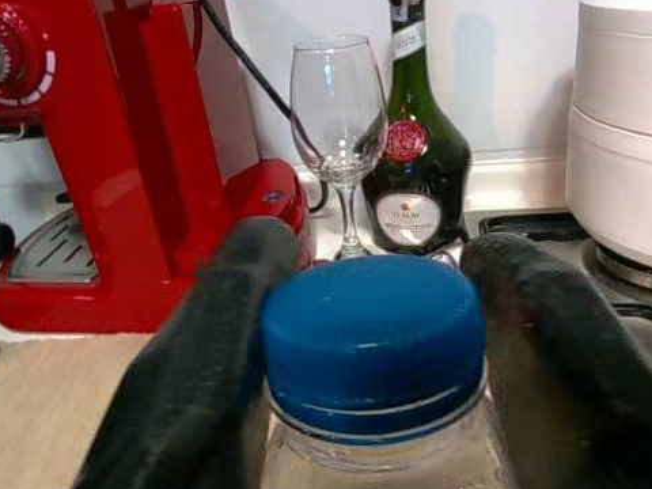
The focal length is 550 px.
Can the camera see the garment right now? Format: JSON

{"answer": false}

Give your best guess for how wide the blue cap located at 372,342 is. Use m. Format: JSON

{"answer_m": 0.029}

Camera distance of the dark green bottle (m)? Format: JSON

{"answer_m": 0.451}

